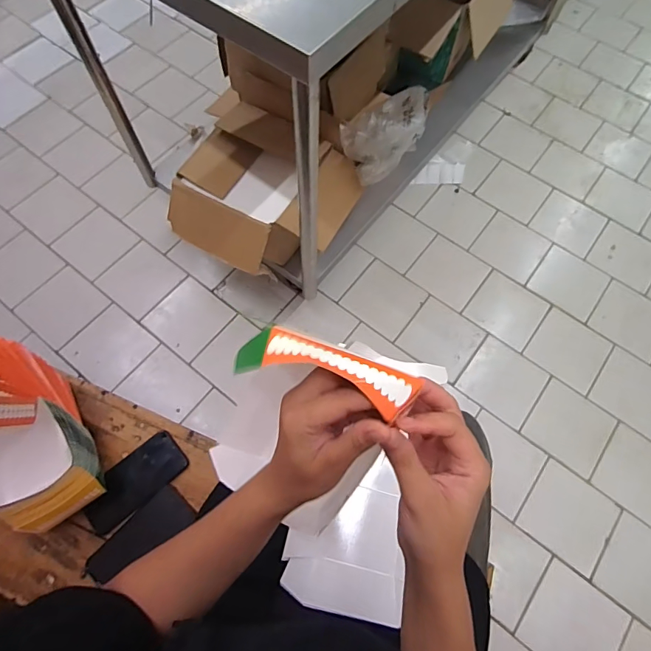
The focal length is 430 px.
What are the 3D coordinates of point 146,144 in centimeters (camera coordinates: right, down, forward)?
(-60.8, -61.6, 147.1)

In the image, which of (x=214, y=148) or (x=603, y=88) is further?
(x=603, y=88)

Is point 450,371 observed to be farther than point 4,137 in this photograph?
No

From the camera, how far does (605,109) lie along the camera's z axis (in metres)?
1.690

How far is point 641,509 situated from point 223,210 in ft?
4.144

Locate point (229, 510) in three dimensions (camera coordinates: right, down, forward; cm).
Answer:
(-7.6, 14.7, 34.3)

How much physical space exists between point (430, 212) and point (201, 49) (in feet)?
3.713

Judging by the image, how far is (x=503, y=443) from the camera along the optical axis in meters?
1.157

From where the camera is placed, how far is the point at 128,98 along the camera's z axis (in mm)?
1696

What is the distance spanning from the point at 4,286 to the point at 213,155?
837mm

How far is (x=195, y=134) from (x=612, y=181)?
1.445 m

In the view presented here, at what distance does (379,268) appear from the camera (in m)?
1.367

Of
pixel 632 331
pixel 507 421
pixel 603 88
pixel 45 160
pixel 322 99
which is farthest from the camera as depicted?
pixel 603 88

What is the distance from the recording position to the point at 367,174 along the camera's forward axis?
1012mm

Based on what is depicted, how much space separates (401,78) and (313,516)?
148.1cm

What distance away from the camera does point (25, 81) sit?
1670 mm

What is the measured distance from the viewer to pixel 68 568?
635 mm

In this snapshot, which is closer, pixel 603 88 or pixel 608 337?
pixel 608 337

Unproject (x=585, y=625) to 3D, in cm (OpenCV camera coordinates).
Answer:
(60.4, 69.6, 100.4)

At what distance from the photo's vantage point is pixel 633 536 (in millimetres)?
1071

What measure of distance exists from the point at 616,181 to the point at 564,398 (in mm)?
867

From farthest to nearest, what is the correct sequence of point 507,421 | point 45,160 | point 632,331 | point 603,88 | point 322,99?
point 603,88
point 45,160
point 632,331
point 507,421
point 322,99

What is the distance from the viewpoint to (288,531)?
0.496m
